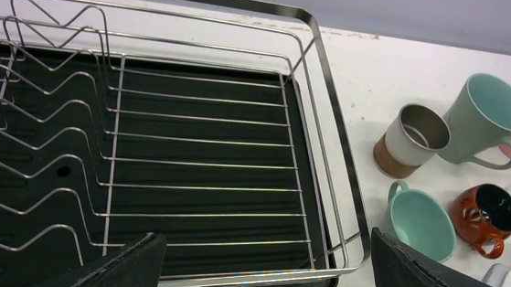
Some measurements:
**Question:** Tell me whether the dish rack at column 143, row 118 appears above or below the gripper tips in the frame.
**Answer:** In the frame, the dish rack at column 143, row 118 is above the gripper tips.

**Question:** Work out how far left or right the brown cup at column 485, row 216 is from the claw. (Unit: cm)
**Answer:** 27.9 centimetres to the right, approximately.

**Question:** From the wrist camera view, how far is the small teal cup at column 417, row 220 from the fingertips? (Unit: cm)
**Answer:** The gap is 36.4 centimetres.

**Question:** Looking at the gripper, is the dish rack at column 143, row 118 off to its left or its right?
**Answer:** Left.

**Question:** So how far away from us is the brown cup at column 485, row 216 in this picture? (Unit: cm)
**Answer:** That's 47.1 centimetres.

